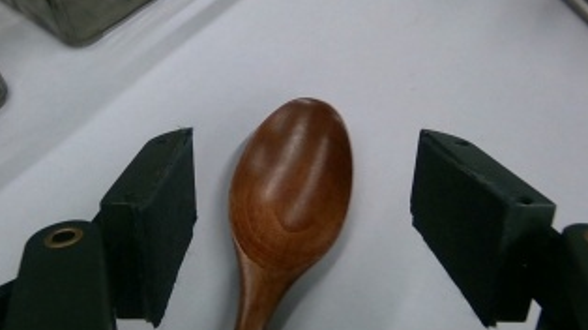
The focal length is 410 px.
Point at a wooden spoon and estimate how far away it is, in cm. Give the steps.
Pixel: (293, 175)
Opposite edges: (232, 228), (339, 229)
Size in the image = √((339 − 232)² + (229 − 228)²) = 107 px
True size ≈ 3.6 cm
Distance from the camera = focal length × true size ÷ size in the image = 410 × 3.6 ÷ 107 = 13.8 cm
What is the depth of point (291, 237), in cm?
13.0
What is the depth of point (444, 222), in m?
0.09
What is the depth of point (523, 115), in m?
0.19
